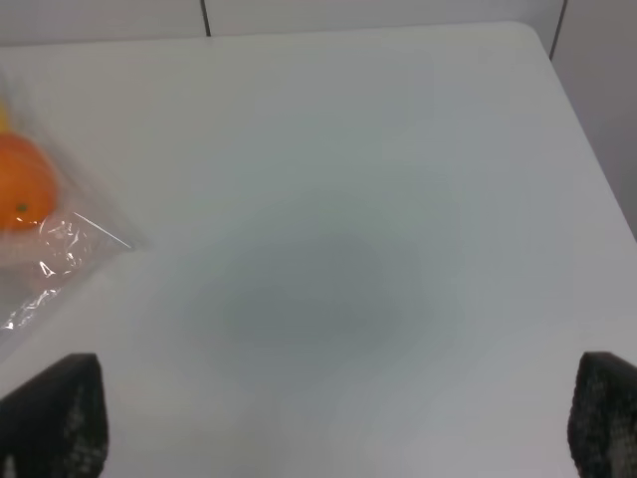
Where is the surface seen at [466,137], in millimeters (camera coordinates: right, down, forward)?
(136, -96, 570)

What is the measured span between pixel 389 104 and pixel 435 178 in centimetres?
11.4

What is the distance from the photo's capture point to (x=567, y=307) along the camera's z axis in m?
0.444

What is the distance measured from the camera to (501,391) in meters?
0.403

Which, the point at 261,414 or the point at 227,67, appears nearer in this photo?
the point at 261,414

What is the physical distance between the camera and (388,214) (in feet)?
1.674

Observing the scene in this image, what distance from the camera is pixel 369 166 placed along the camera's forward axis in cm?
54.9

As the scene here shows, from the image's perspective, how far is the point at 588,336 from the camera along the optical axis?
16.83 inches

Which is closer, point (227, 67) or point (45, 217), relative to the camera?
point (45, 217)

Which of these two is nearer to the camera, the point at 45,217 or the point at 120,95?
the point at 45,217

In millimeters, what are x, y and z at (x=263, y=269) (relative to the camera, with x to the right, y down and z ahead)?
(-46, 23, 478)

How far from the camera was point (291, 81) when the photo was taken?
640 millimetres

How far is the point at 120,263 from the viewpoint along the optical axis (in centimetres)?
49.0

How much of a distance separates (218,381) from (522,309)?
223 mm

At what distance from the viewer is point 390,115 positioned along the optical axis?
0.596 m

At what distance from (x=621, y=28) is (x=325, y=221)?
0.430 m

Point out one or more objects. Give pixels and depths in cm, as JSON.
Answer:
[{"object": "orange", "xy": [25, 183], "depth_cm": 50.0}]

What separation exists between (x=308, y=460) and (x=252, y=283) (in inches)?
5.69
